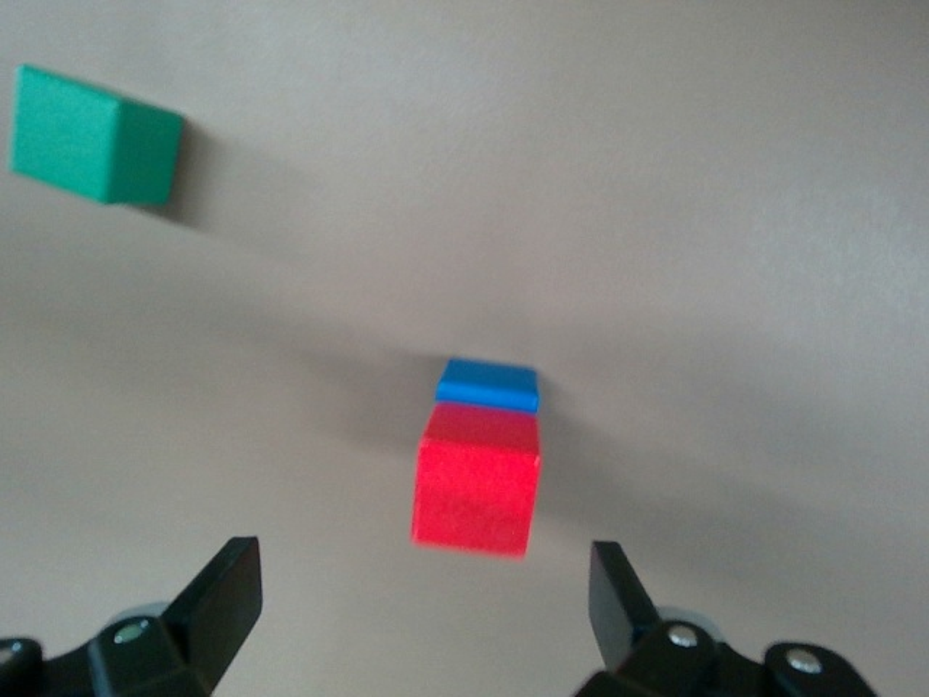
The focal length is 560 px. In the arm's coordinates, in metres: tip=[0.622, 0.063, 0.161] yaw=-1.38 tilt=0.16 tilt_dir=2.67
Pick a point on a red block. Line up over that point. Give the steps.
Red block: pixel (476, 488)
Where the gripper would land: (455, 458)
Offset right in the image ≈ 0.009 m
Offset up in the image ≈ -0.013 m
Image right, in the arm's axes = (cos(yaw), sin(yaw)) = (cos(-1.38), sin(-1.38)) = (0.190, -0.982)
Image up, in the arm's axes = (-sin(yaw), cos(yaw)) = (0.982, 0.190)
Move = offset right × image right + offset up × image up = 0.009 × (0.190, -0.982) + (-0.013) × (0.982, 0.190) = (-0.011, -0.011) m
Goal = tip + move = (0.622, 0.063) + (-0.011, -0.011) = (0.611, 0.052) m
Length of the move = √((-0.011)² + (-0.011)²) = 0.016 m
Lined up to begin with (within 0.02 m)? 0.016 < 0.02, so yes
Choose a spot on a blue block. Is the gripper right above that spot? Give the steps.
Blue block: pixel (488, 385)
Where the gripper would land: (455, 458)
Offset right in the image ≈ 0.011 m
Offset up in the image ≈ 0.013 m
Image right, in the arm's axes = (cos(yaw), sin(yaw)) = (cos(-1.38), sin(-1.38)) = (0.190, -0.982)
Image up, in the arm's axes = (-sin(yaw), cos(yaw)) = (0.982, 0.190)
Move = offset right × image right + offset up × image up = 0.011 × (0.190, -0.982) + 0.013 × (0.982, 0.190) = (0.015, -0.008) m
Goal = tip + move = (0.622, 0.063) + (0.015, -0.008) = (0.637, 0.055) m
Length of the move = √(0.015² + (-0.008)²) = 0.017 m
Lined up (within 0.02 m)? 0.017 < 0.02, so yes
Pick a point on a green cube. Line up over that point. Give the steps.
Green cube: pixel (96, 138)
Where the gripper would land: (455, 458)
Offset right in the image ≈ -0.166 m
Offset up in the image ≈ 0.132 m
Image right, in the arm's axes = (cos(yaw), sin(yaw)) = (cos(-1.38), sin(-1.38)) = (0.190, -0.982)
Image up, in the arm's axes = (-sin(yaw), cos(yaw)) = (0.982, 0.190)
Move = offset right × image right + offset up × image up = -0.166 × (0.190, -0.982) + 0.132 × (0.982, 0.190) = (0.098, 0.188) m
Goal = tip + move = (0.622, 0.063) + (0.098, 0.188) = (0.720, 0.251) m
Length of the move = √(0.098² + 0.188²) = 0.212 m
Lined up to begin with (within 0.02 m)? 0.212 ≥ 0.02, so no
